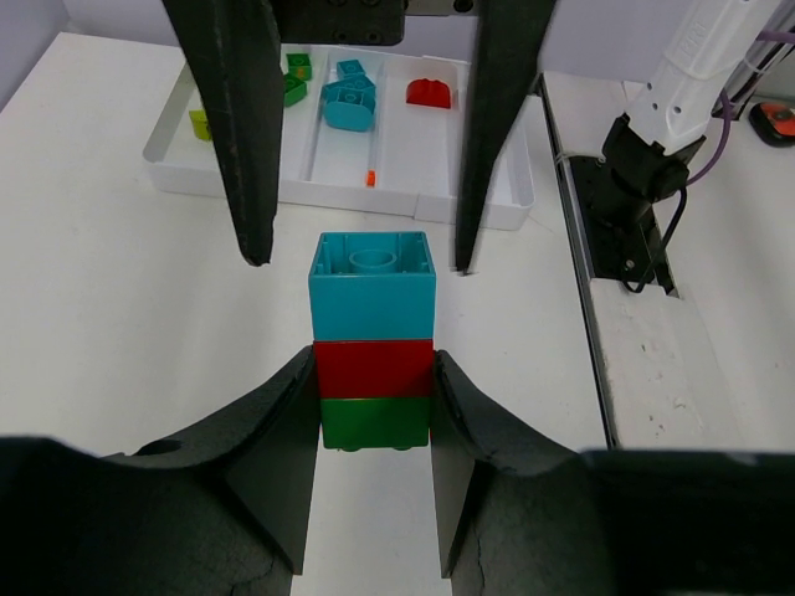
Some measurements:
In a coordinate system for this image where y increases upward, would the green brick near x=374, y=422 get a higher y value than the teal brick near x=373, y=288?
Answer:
no
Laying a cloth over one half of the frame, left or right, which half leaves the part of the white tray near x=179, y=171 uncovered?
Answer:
right
